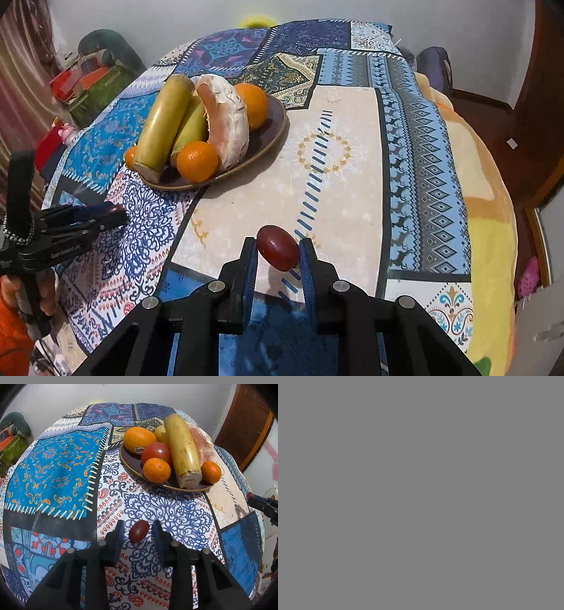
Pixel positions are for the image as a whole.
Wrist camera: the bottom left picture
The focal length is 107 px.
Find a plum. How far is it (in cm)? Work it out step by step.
Location: (138, 531)
Endpoints: (131, 542), (146, 520)
Size in the image = √((146 - 131)² + (542 - 520)²) = 27 px
Actual size ≈ 3.0 cm
Distance from the camera = focal length · actual size / size in the image = 107 · 3.0 / 27 = 11.9 cm
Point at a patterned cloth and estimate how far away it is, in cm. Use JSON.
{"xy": [52, 467], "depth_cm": 13.8}
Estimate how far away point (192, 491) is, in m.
0.130
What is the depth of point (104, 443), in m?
0.216
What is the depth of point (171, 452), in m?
0.128
